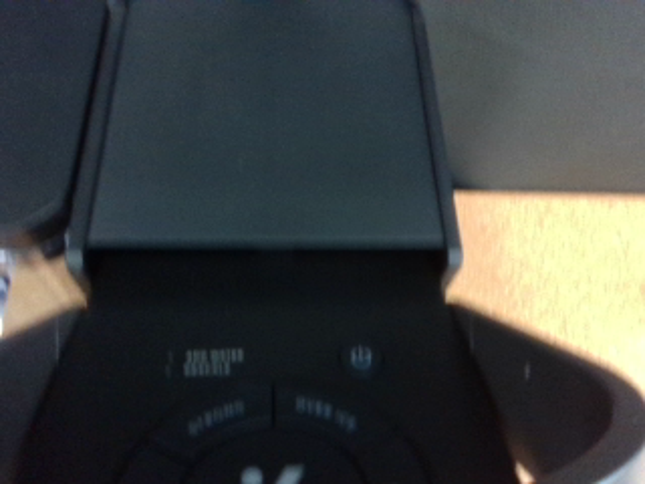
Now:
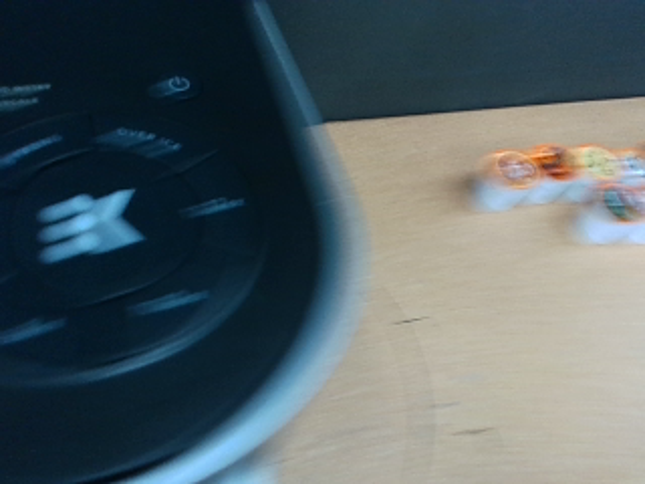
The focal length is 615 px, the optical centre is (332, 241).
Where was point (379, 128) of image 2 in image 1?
[581, 209]
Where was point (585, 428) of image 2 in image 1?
out of view
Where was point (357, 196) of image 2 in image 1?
[539, 290]
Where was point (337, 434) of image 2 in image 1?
out of view
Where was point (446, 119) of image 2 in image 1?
out of view
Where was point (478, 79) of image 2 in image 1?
out of view
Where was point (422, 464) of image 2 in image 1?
out of view
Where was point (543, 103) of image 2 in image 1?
out of view
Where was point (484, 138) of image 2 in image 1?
out of view
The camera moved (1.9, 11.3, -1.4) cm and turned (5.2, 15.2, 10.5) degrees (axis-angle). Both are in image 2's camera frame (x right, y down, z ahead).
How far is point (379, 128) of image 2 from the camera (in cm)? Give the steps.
In image 1: (581, 209)
Lens distortion: small
Without the rotation = (581, 209) rotated by (-5.2, -15.2, -10.5) degrees = (402, 238)
Parallax in y = 238 − 128 = 110 px
Pixels from centre = 238 − 241 = -3 px
Depth = (focal length × move down − pixels from centre × move ahead) ÷ parallax = (615 × 11.3 − (-3) × (-1.4)) ÷ 110 = (6949.5 − 4.2) ÷ 110 = 6945.3 ÷ 110 = 63.1 cm
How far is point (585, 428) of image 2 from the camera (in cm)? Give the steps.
In image 1: out of view, so can't triangulate
Depth by eye ≈ 48.1 cm
